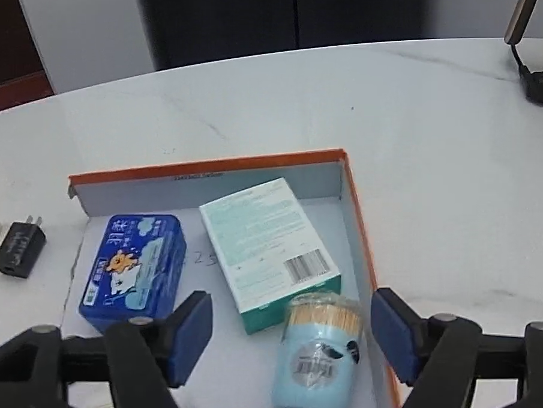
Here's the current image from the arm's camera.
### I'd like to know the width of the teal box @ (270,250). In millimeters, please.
68 millimeters or so.

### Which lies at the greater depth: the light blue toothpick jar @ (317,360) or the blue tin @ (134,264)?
The blue tin lies farther out.

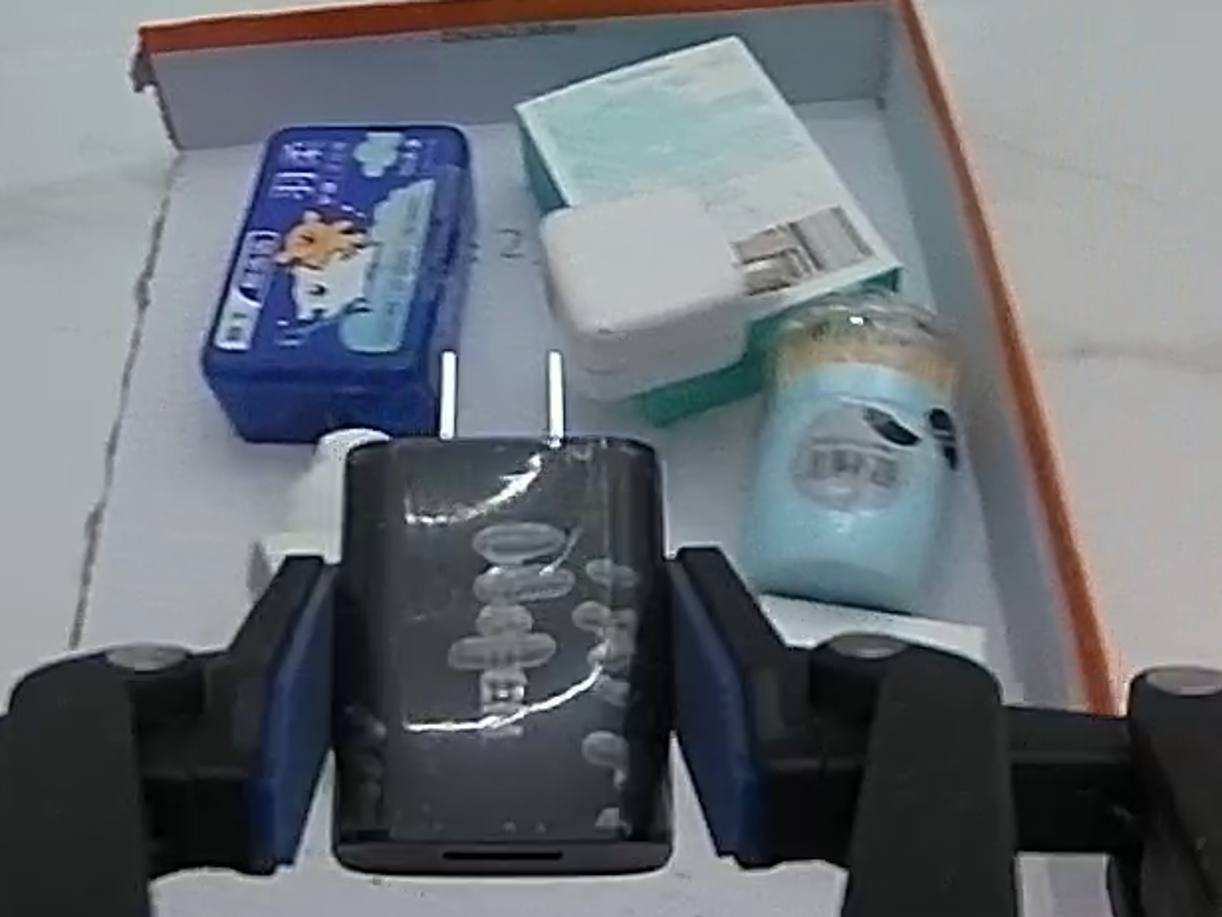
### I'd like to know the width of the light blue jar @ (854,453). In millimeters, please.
46 millimeters or so.

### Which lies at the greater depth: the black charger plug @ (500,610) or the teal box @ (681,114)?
The teal box lies farther out.

